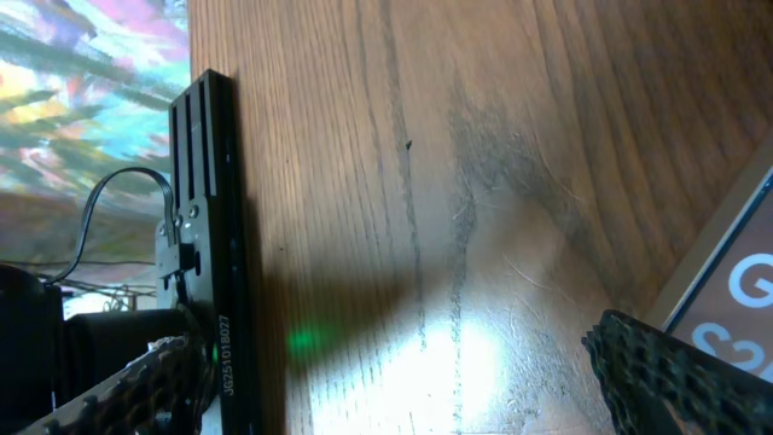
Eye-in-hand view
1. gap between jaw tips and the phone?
roughly 10.6cm
